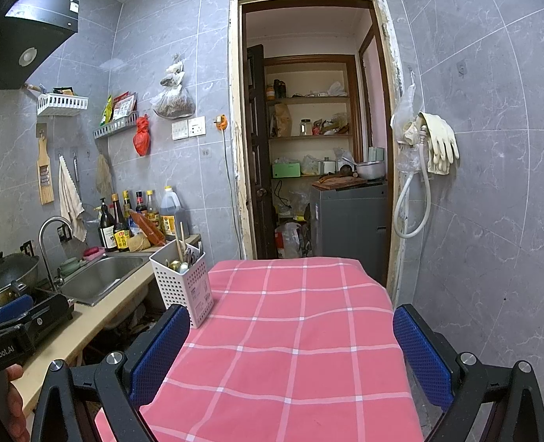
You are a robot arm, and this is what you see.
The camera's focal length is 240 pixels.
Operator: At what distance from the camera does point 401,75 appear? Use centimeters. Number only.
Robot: 81.6
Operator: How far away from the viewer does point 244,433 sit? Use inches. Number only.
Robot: 8.4
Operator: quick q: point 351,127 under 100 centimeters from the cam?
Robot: no
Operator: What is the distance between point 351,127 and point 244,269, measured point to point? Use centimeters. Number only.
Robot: 191.9
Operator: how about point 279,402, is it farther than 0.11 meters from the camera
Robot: yes
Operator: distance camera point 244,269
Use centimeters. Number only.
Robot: 69.9
